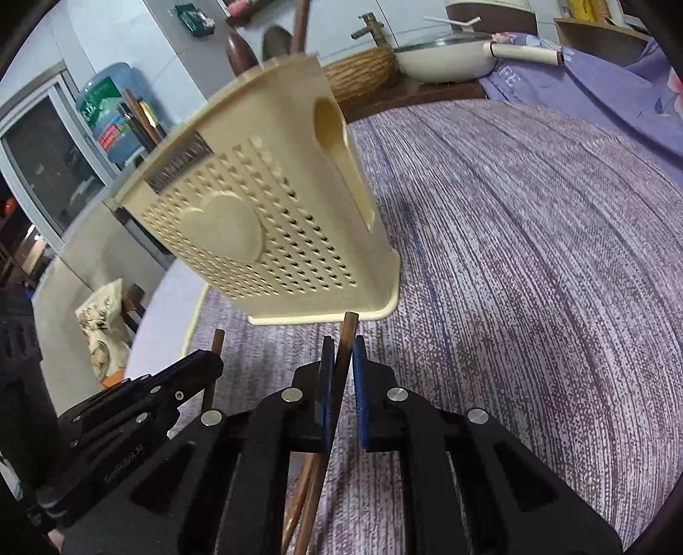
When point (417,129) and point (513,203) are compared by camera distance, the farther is point (417,129).
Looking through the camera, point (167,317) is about 30.4 cm away.
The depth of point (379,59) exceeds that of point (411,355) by 38.3 cm.
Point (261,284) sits 17.1 cm from the camera.
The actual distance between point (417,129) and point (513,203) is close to 23.3 cm.
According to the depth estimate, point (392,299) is 17.3 cm from the camera.
